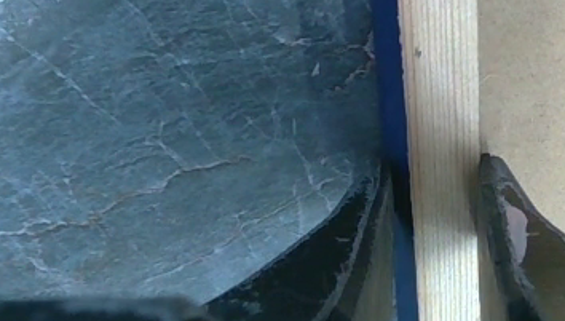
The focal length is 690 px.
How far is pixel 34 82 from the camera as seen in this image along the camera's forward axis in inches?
5.10

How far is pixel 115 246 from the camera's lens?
14.9 cm

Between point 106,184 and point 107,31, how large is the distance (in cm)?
3.1

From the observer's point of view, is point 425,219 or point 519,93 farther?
point 519,93

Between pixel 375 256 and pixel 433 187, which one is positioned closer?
pixel 375 256

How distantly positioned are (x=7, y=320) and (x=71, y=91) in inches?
3.83

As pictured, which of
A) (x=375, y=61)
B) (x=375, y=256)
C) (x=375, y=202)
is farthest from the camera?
(x=375, y=61)

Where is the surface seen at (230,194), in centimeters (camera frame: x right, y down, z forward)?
(-1.0, 0.7, 14.8)

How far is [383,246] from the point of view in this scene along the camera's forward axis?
96 millimetres

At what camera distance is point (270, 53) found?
0.134 m

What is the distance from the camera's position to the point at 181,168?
0.469 ft

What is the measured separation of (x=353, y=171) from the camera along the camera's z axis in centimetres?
15.1

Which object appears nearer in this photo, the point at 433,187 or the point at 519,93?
the point at 433,187

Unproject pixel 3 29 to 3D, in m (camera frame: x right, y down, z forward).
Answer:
(-0.044, -0.022, 0.124)

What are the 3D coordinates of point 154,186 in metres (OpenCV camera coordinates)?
(-0.024, 0.005, 0.144)

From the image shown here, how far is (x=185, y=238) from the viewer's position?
0.495 feet

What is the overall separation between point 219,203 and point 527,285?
0.082 m

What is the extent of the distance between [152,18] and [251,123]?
1.09 inches

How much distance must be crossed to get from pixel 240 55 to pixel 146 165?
0.092 ft

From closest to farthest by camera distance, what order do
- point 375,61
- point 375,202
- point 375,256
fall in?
point 375,256 < point 375,202 < point 375,61

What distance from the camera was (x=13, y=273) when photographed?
0.484 feet

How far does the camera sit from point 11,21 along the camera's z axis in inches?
4.88
